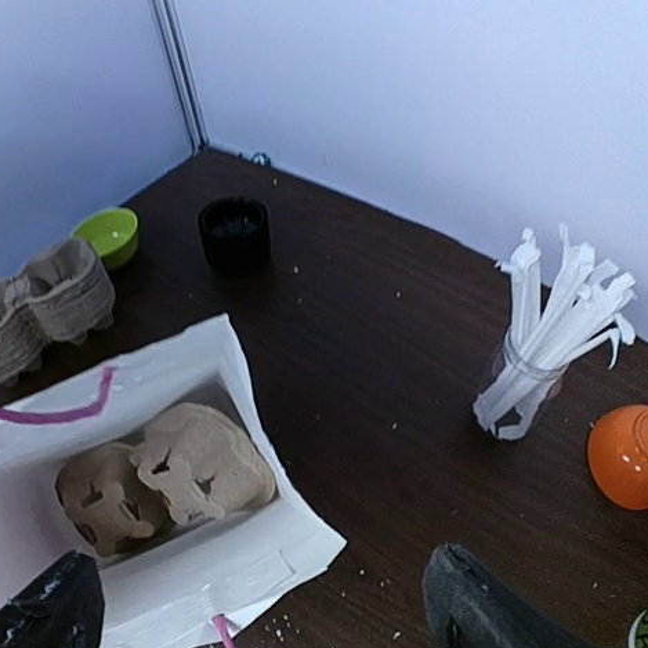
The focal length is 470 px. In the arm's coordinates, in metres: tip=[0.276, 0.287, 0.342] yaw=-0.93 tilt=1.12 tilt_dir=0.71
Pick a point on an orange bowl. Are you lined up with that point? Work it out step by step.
Orange bowl: at (633, 452)
Where the gripper would land if it went straight down: (317, 638)
Error right in the picture: about 0.320 m
Error up in the picture: about 0.107 m
Picture right, in the arm's axes = (cos(yaw), sin(yaw)) = (cos(-0.93), sin(-0.93)) = (0.598, -0.802)
Picture up, in the arm's axes = (-sin(yaw), cos(yaw)) = (0.802, 0.598)
Move = error right * picture right + error up * picture up = 0.320 * (0.598, -0.802) + 0.107 * (0.802, 0.598) = (0.277, -0.193) m
Goal = tip + move = (0.276, 0.287) + (0.277, -0.193) = (0.553, 0.094) m
Distance to move = sqrt(0.277^2 + (-0.193)^2) = 0.338 m
Lined up (within 0.02 m)? 0.338 >= 0.02, so no
